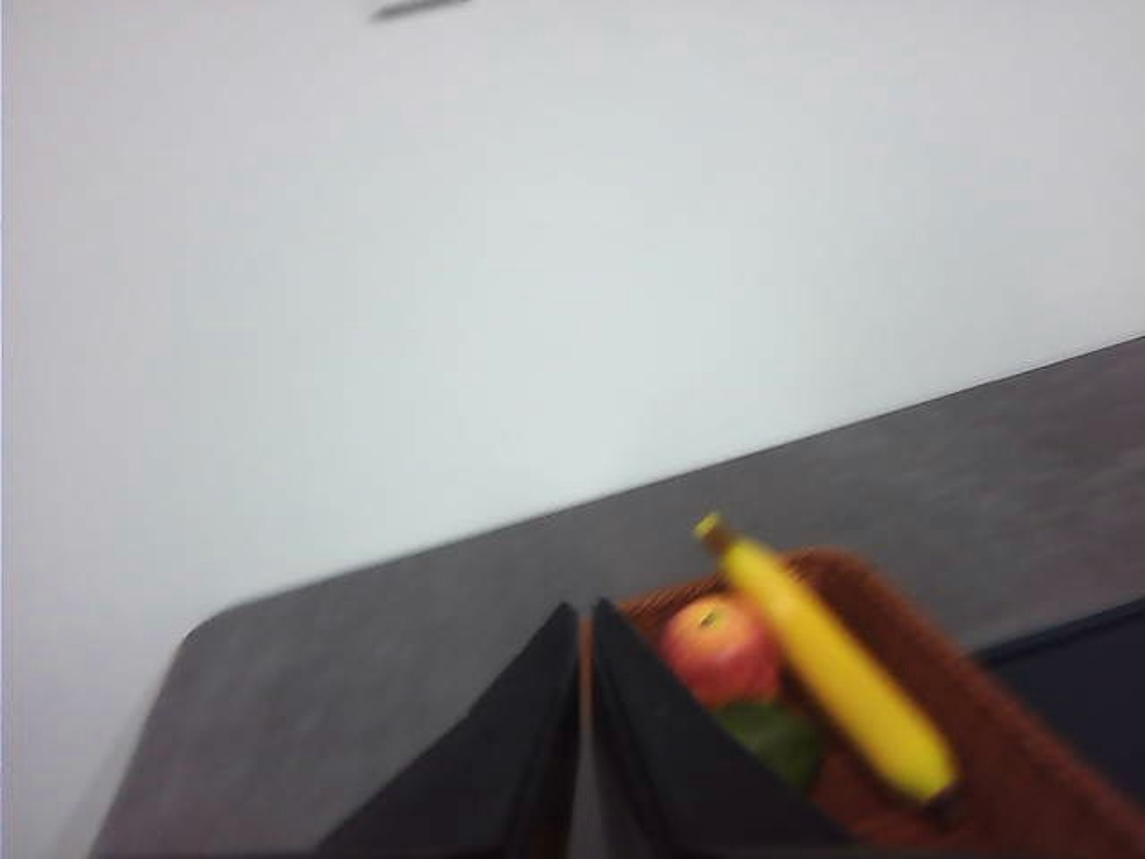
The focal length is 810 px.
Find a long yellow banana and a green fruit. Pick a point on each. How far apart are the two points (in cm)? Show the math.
Long yellow banana: pixel (852, 688), depth ~ 43.4 cm
Green fruit: pixel (780, 738), depth ~ 40.6 cm
Difference across the image ~ 4.8 cm
Depth difference = 43.4 - 40.6 = 2.8 cm
Total distance = sqrt(difference across the image**2 + depth difference**2) = sqrt(4.8**2 + 2.8**2) = 5.6 cm
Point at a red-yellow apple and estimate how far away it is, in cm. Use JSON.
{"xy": [718, 645], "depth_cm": 45.2}
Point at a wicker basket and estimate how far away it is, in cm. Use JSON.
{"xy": [1034, 800], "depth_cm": 35.9}
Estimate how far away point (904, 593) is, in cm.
57.9
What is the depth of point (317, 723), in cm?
58.4
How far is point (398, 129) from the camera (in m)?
0.66
